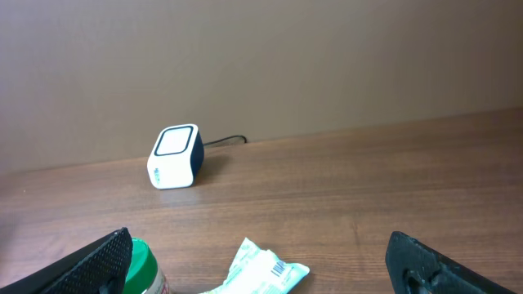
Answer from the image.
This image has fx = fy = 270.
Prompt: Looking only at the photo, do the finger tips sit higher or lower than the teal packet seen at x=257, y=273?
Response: Higher

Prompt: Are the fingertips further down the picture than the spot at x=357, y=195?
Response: Yes

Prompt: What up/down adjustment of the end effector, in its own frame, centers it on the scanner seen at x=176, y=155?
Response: Down 15.4 centimeters

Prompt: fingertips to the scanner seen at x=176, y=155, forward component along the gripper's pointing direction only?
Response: Approx. 37.8 centimeters

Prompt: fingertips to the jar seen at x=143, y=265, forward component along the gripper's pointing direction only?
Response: Approx. 9.3 centimeters

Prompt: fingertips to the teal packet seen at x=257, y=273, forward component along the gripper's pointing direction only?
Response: Approx. 11.7 centimeters

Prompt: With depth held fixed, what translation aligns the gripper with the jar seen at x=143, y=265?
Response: Left 10.2 centimeters, down 12.0 centimeters

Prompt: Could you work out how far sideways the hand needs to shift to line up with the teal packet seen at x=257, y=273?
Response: Left 0.2 centimeters

